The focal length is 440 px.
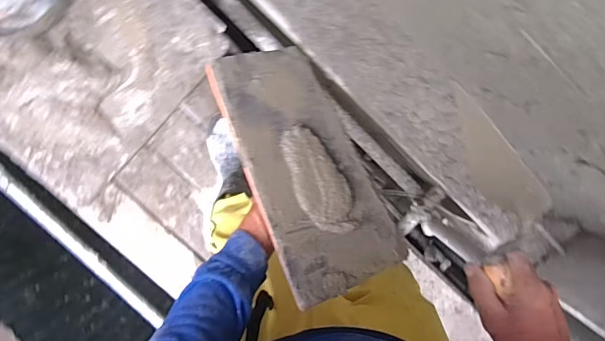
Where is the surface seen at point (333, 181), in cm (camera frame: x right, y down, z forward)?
(3.7, 1.3, 51.8)

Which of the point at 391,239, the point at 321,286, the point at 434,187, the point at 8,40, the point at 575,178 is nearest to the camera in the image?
the point at 321,286

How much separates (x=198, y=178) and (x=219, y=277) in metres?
0.95

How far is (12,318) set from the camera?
2.20 m

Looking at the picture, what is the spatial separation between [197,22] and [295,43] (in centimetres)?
34.5

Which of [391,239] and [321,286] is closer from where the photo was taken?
[321,286]

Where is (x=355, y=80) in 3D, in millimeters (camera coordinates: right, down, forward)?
(158, -271, 1312)

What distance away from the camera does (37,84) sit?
4.195ft

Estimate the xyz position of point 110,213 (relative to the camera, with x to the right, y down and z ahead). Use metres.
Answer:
(-0.602, 0.134, 1.372)

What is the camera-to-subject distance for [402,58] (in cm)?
128.7

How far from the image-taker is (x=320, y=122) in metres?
0.56

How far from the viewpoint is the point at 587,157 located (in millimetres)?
901

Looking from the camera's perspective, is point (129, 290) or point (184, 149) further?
point (129, 290)

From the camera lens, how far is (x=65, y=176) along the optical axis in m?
1.35

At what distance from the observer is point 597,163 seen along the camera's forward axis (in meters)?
0.88

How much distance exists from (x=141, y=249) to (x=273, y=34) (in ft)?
2.70

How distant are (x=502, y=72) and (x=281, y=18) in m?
0.75

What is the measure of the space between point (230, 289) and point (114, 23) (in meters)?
1.11

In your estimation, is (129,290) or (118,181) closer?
(118,181)

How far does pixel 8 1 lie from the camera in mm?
1089

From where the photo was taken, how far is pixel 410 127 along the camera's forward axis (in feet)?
4.36

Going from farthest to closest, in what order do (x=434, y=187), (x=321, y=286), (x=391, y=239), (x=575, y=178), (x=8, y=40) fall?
(x=434, y=187) > (x=8, y=40) > (x=575, y=178) > (x=391, y=239) > (x=321, y=286)

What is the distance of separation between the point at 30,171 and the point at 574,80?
4.707 ft
